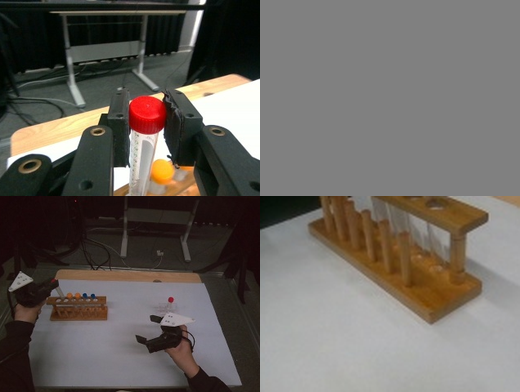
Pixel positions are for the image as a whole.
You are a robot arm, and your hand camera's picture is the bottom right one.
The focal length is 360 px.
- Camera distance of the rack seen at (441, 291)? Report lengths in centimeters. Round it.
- I'd say 34 cm.
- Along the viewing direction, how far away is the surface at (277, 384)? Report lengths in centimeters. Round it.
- It's roughly 29 cm from the lens.
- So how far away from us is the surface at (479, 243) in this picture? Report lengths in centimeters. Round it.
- The camera is 43 cm from the surface at (479, 243).
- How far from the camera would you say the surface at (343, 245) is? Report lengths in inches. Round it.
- It's about 17 in away.
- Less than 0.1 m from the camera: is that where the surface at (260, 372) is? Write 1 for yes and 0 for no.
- 0
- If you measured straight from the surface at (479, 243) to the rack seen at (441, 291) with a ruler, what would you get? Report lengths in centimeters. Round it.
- 12 cm
